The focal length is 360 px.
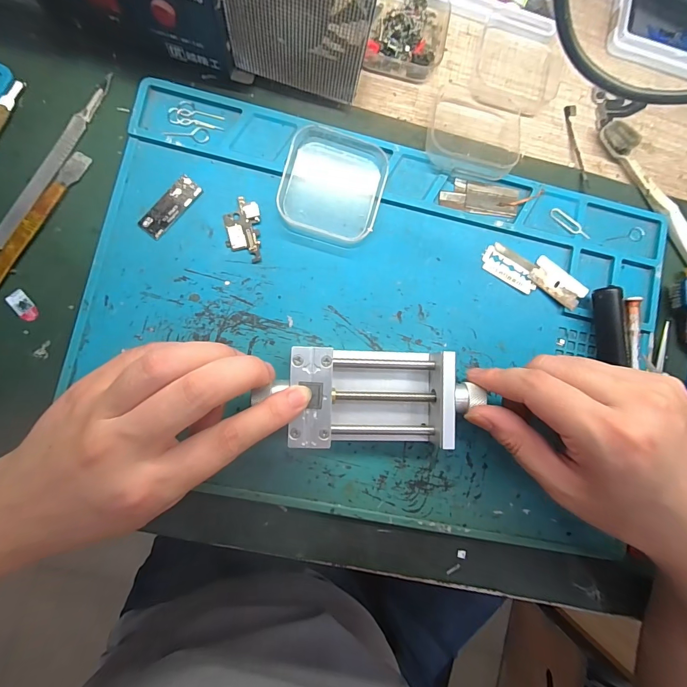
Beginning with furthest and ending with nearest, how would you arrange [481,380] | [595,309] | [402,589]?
[402,589] → [595,309] → [481,380]

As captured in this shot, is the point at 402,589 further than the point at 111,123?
Yes

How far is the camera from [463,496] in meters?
0.24

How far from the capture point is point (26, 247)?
0.22 metres

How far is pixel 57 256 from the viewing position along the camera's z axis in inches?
8.77

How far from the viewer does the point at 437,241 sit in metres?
0.25

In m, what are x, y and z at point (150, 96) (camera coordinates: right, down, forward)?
(-0.124, -0.159, 0.234)

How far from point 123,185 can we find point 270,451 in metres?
0.19

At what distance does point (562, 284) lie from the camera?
253 mm

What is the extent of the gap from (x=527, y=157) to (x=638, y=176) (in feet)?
0.27

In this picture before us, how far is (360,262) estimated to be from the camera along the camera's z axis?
0.799 feet

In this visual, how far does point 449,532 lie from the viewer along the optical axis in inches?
9.21

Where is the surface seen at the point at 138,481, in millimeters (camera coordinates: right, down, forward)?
(-90, 61, 159)

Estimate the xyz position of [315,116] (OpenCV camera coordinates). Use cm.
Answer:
(-1.9, -15.6, 25.0)

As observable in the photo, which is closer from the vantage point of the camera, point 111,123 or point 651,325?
point 111,123

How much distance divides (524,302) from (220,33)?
0.824 ft

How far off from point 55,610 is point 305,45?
1.27m

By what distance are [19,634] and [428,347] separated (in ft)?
3.99

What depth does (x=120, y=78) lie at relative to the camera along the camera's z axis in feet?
0.78

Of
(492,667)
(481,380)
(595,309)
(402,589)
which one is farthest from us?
(492,667)

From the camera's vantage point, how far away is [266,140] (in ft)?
0.79

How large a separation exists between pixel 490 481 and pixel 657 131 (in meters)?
0.29

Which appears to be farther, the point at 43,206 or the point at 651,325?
the point at 651,325
